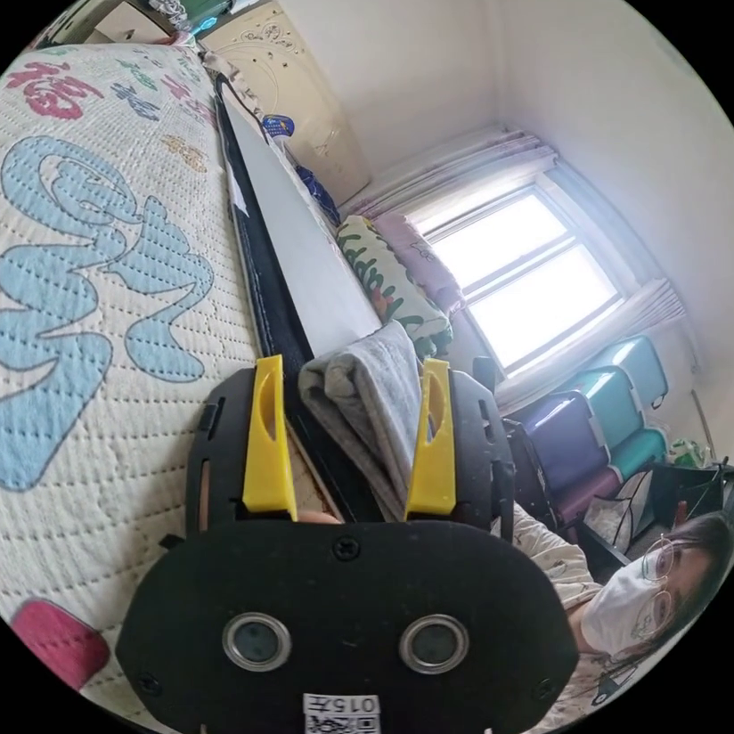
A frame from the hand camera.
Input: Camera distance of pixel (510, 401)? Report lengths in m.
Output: 1.610
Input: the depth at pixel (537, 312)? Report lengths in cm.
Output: 197.9
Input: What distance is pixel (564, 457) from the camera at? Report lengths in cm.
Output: 107.4
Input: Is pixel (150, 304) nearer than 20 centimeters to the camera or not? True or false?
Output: True
